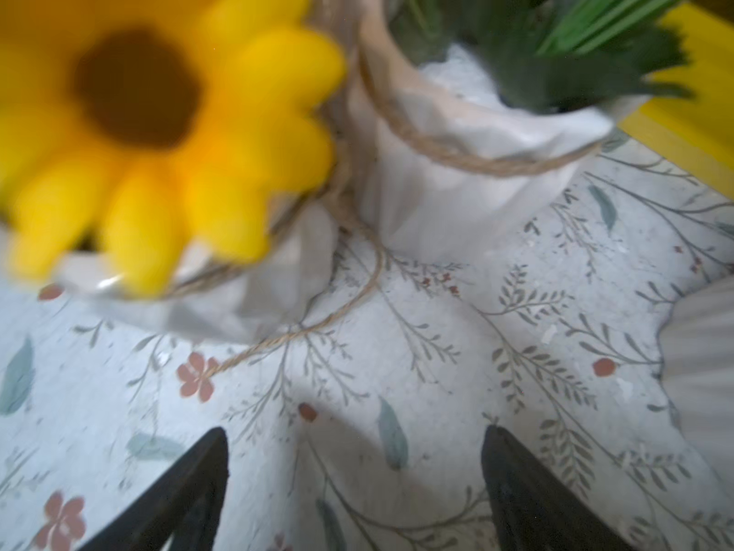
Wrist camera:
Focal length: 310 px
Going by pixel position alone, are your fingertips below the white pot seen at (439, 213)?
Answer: yes
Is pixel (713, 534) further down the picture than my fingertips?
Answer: yes
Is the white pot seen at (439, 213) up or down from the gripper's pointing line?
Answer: up
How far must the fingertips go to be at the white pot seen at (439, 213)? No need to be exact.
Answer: roughly 3 inches
